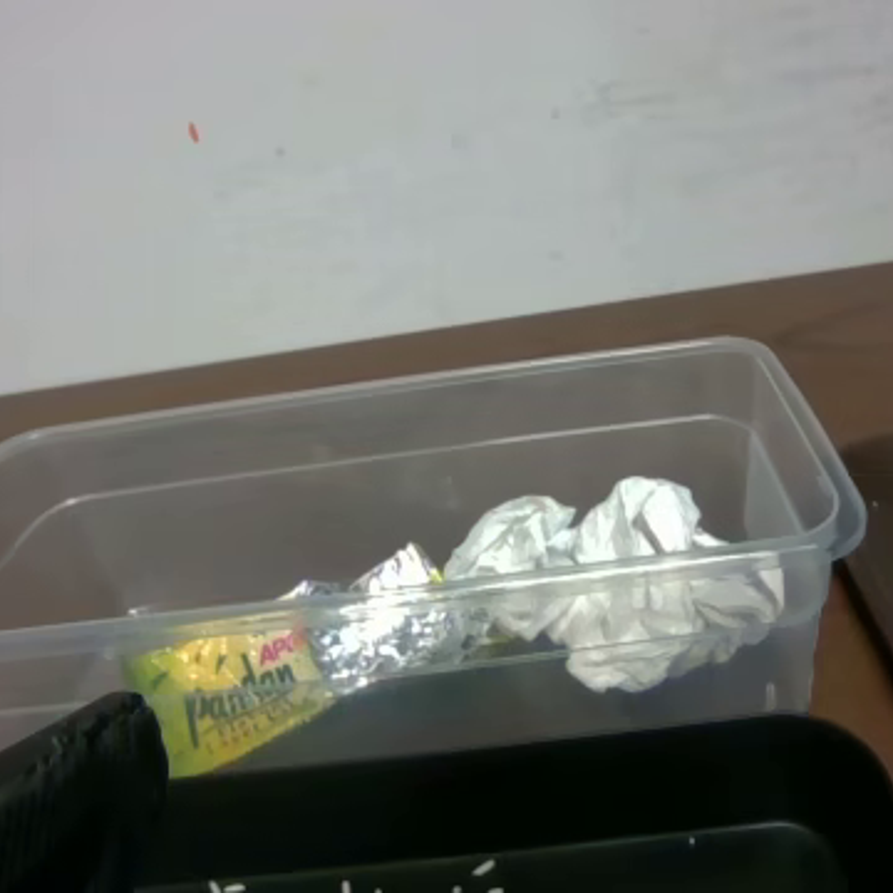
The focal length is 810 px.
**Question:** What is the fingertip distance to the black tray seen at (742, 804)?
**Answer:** 18.3cm.

